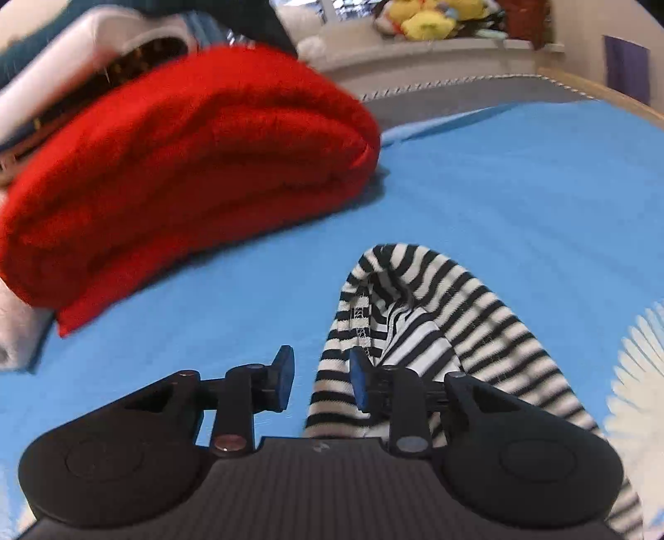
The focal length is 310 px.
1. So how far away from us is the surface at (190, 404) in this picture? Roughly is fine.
8 centimetres or so.
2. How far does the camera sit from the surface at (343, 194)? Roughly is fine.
Estimated at 37 centimetres.
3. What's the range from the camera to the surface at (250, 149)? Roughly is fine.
Maybe 28 centimetres.
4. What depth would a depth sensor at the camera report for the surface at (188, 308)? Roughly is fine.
Its depth is about 35 centimetres.
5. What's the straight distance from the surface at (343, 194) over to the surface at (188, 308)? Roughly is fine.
Approximately 24 centimetres.
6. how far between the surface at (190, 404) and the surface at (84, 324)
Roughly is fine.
About 46 centimetres apart.
